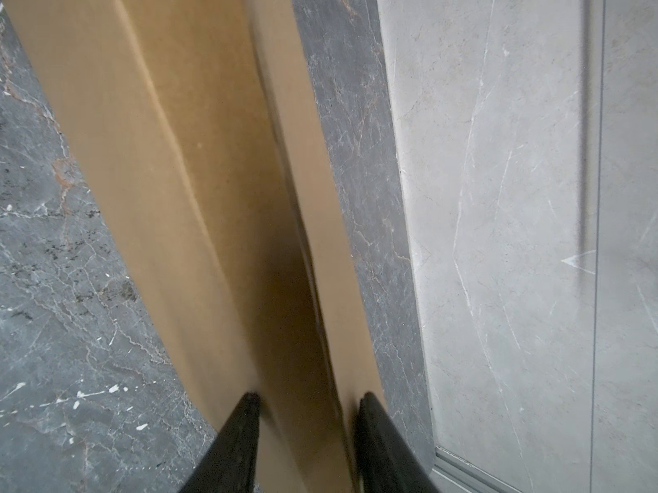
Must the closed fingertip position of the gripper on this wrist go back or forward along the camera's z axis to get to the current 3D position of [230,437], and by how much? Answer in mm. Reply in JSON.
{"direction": "back", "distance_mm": 25}

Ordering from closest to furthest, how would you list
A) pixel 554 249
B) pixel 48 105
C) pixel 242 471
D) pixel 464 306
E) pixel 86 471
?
pixel 242 471 → pixel 48 105 → pixel 86 471 → pixel 554 249 → pixel 464 306

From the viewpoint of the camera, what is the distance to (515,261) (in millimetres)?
429

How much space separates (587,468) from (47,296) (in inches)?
27.97

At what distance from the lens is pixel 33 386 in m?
0.15

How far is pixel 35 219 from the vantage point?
15.3 centimetres

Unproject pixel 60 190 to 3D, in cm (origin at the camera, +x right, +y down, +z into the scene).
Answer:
(-16.7, -3.2, 16.0)

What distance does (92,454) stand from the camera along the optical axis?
0.18 m

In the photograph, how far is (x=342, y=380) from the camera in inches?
3.24

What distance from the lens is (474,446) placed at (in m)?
0.58

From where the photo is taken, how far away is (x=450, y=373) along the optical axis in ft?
1.83

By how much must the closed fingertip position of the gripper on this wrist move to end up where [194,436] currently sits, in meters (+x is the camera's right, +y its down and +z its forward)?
(-0.109, 0.101, 0.134)

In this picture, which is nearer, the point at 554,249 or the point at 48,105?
the point at 48,105

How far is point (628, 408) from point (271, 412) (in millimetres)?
550

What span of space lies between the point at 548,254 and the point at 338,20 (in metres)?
0.40

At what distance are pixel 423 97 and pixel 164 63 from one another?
0.45 metres

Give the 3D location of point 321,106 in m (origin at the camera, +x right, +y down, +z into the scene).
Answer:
(-0.010, -0.150, 0.317)

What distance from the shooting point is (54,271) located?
0.16 meters

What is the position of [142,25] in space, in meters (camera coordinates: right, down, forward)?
(-0.041, -0.046, 0.059)

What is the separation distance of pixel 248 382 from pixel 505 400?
0.57m

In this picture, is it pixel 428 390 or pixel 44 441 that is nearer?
pixel 44 441

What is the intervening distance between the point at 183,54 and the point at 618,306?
51.9 centimetres

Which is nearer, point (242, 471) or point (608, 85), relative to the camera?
point (242, 471)

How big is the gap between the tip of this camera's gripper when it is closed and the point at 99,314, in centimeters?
17.2

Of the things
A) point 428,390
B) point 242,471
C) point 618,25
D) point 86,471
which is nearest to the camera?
point 242,471

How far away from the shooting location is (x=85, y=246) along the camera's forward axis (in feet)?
0.56

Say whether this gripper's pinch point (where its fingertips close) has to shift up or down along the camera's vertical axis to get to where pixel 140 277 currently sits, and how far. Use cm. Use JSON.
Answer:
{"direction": "up", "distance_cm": 3.3}
